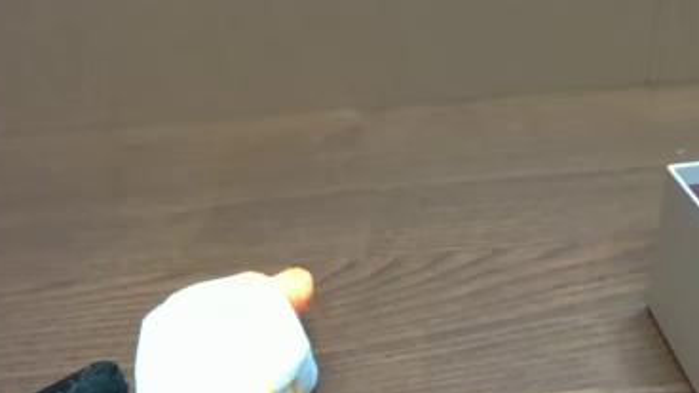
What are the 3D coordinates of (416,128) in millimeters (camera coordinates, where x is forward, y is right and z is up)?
(569, 64, 63)

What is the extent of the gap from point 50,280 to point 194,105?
0.244 metres

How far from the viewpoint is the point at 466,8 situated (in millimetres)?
557

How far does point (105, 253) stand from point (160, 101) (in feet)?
0.710

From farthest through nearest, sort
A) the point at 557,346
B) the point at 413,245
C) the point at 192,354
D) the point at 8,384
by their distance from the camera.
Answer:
the point at 413,245 → the point at 8,384 → the point at 557,346 → the point at 192,354

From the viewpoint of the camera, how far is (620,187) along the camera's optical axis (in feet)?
1.435

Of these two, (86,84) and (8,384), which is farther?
(86,84)

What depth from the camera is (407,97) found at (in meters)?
0.609

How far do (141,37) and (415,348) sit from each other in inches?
16.38

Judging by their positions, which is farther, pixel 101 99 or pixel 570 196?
pixel 101 99

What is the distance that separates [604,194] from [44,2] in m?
0.513

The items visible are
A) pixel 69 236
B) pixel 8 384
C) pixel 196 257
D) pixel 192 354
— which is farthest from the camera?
pixel 69 236

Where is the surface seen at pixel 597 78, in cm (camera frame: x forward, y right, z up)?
(58.2, 24.6, 11.7)

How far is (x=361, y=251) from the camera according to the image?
0.418m

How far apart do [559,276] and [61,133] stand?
1.702 ft

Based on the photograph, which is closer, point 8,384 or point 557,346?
point 557,346

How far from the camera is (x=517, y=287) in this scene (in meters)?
0.362

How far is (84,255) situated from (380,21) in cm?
31.4

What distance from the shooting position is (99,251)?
46.2 cm

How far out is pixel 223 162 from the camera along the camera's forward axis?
1.832 feet

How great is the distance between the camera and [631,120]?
524mm

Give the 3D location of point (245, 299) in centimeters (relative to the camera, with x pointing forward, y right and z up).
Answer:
(28.0, -4.4, -4.5)

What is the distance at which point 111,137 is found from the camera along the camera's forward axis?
0.634 meters
